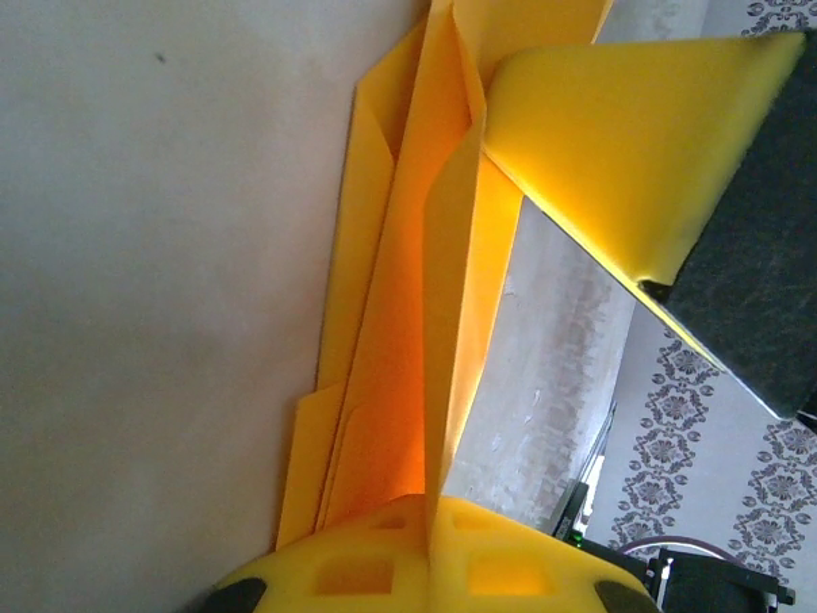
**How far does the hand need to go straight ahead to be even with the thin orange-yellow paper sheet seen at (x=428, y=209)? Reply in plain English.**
0.3 inches.

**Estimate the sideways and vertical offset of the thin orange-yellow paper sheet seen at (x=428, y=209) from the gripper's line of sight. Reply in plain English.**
0.0 inches to the left and 2.1 inches up.

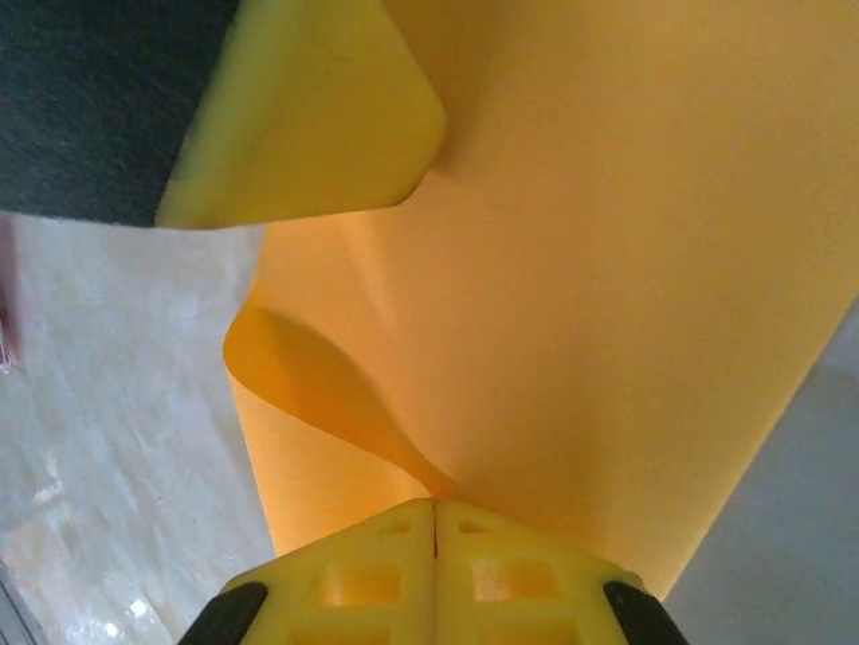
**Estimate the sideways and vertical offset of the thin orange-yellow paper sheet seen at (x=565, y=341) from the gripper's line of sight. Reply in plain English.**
0.8 inches to the right and 1.4 inches up.

